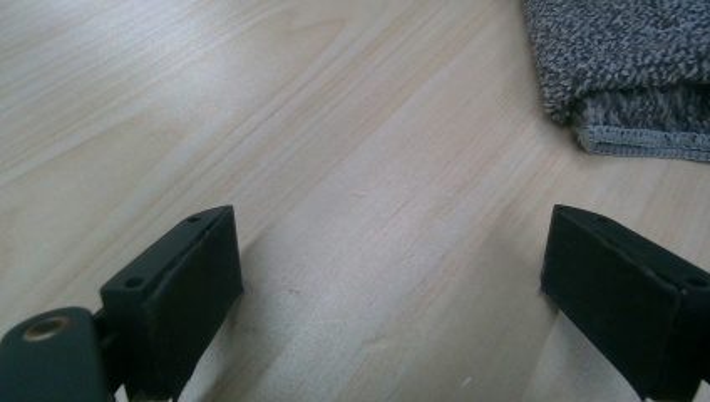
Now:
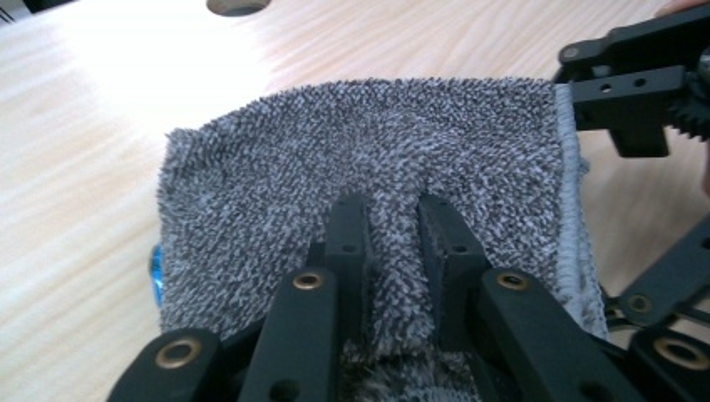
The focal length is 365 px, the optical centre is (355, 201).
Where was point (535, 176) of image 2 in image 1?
out of view
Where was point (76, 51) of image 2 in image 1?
out of view
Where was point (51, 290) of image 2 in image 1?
out of view
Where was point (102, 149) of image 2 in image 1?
out of view
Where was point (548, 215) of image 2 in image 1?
out of view
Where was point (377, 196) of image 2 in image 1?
out of view
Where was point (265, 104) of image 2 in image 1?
out of view
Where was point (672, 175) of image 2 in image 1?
out of view
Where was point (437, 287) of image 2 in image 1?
on the gripper
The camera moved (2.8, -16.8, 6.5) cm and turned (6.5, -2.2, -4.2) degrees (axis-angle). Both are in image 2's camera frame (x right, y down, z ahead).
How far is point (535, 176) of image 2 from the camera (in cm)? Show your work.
Match in image 1: out of view, so can't triangulate
Depth ≈ 9.4 cm
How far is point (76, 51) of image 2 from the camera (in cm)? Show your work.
Match in image 1: out of view, so can't triangulate
Depth ≈ 23.9 cm
